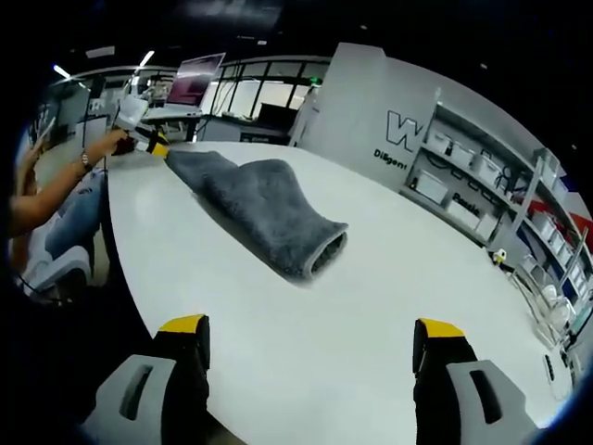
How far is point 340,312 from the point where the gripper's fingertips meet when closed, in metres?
0.081

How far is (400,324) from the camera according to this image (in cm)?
20.2

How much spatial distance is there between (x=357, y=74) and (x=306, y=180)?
9.157 feet

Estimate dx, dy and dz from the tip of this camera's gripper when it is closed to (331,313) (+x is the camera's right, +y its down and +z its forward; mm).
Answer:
(15, 32, 64)

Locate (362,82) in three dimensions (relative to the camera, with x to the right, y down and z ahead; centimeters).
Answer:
(82.9, -218.5, 219.8)

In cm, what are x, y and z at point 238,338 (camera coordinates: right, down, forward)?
(-5.6, 8.8, 13.6)

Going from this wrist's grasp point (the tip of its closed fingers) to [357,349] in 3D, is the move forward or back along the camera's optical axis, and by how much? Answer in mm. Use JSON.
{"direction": "forward", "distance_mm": 32}

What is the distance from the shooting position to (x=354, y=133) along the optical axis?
254.8 centimetres

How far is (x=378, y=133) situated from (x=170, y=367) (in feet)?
9.717

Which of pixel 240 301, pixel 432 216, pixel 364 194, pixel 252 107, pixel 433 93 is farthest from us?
pixel 252 107

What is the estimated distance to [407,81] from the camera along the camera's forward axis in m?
1.908

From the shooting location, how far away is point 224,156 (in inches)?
23.06

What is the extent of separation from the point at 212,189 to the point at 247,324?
0.214 m

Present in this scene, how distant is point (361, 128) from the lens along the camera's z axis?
8.133 feet

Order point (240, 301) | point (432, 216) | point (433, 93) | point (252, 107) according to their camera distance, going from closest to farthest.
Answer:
1. point (240, 301)
2. point (432, 216)
3. point (433, 93)
4. point (252, 107)

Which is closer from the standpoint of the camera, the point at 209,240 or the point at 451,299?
the point at 209,240

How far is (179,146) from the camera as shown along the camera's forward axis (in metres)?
0.567

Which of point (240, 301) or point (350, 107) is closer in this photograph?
point (240, 301)

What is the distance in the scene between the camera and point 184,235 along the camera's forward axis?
216 mm

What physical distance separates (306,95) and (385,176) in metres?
1.656

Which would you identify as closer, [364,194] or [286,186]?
[286,186]

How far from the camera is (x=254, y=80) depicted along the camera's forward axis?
3.635 metres

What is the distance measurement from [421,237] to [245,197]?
1.620ft

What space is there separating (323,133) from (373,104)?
893 mm

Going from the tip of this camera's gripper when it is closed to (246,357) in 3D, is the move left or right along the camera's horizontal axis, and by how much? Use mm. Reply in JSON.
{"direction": "left", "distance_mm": 59}

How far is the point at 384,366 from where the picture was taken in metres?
0.146

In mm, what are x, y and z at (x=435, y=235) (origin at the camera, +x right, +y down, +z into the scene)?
(469, 15, 606)
